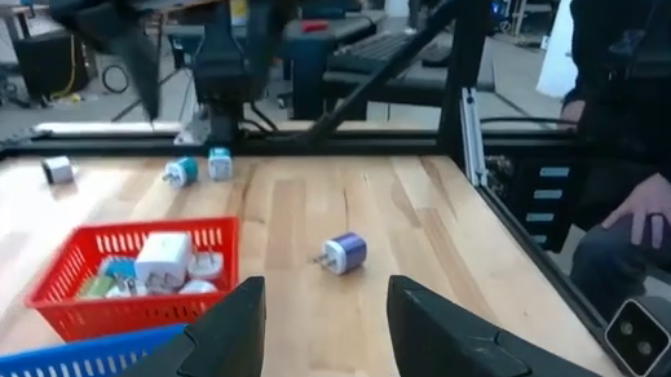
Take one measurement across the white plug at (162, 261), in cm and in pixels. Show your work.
Real span ≈ 4.3 cm
Edges: (135, 261), (188, 261)
Span in the image = 188 − 135 = 53 px
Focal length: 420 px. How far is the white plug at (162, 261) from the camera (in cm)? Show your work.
Depth = focal length × real span / span in the image = 420 × 4.3 / 53 = 34.1 cm
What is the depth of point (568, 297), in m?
0.379
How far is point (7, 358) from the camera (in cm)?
25.2
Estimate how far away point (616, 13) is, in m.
0.598
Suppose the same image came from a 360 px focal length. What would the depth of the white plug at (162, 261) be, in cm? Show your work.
Depth = focal length × real span / span in the image = 360 × 4.3 / 53 = 29.2 cm
